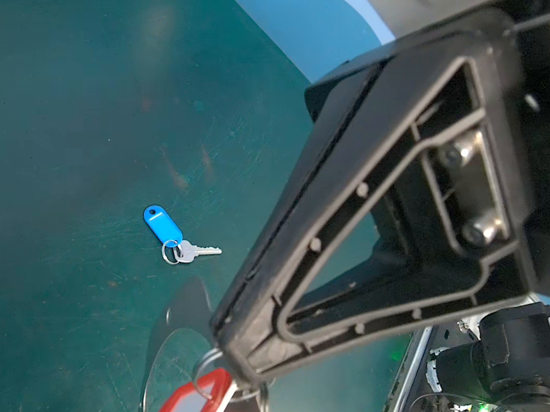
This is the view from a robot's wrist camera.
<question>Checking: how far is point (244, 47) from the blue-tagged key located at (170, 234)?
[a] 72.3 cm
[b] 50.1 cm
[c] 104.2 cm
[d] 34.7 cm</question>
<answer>d</answer>
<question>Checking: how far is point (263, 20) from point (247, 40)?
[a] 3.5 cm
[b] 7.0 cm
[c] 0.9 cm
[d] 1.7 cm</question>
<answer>b</answer>
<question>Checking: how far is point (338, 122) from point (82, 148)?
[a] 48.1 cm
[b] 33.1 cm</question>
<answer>b</answer>
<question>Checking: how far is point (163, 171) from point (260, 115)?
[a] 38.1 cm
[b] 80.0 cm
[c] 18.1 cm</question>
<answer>c</answer>
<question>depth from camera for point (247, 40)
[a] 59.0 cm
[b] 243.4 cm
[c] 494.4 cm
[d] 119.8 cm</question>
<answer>a</answer>
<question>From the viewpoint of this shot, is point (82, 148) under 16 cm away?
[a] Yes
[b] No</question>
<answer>b</answer>
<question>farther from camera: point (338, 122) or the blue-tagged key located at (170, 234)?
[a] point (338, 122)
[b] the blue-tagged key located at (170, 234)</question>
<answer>b</answer>
